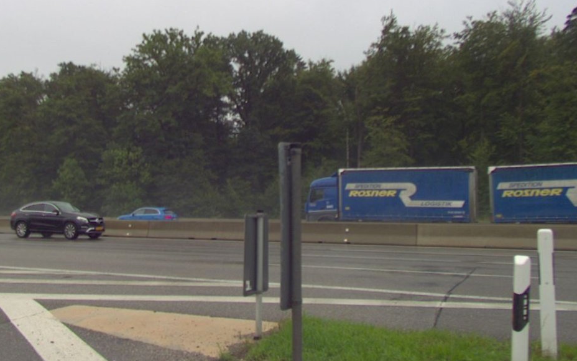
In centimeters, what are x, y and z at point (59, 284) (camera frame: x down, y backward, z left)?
(167, -972, 376)

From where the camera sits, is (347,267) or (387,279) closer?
(387,279)

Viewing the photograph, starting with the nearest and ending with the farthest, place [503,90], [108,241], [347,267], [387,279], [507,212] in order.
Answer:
[387,279], [347,267], [108,241], [507,212], [503,90]

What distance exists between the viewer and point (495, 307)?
8.18 metres

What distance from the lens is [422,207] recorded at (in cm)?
3969

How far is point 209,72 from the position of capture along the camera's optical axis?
7630cm

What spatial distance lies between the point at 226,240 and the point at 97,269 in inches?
586

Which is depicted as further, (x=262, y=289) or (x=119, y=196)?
(x=119, y=196)

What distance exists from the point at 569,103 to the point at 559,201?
31.9 metres

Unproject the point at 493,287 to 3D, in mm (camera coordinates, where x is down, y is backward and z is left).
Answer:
(1633, -10604, -3105)

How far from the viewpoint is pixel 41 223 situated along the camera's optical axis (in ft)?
86.8

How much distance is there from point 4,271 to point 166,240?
16.6 meters

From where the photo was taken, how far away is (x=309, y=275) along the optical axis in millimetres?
11947

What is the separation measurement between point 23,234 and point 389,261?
1792 centimetres

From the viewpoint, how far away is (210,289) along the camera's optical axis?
9376mm

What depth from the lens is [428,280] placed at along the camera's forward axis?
11.8 metres

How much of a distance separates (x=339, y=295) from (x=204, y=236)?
757 inches

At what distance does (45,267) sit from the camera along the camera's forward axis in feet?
40.3

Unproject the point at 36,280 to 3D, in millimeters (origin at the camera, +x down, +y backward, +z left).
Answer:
(1700, -10174, 4349)

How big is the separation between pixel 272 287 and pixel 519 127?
79.5 m

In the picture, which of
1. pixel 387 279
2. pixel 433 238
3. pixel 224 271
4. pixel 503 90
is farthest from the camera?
pixel 503 90

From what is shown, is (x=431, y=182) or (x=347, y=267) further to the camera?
(x=431, y=182)

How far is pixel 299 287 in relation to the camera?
9.67m
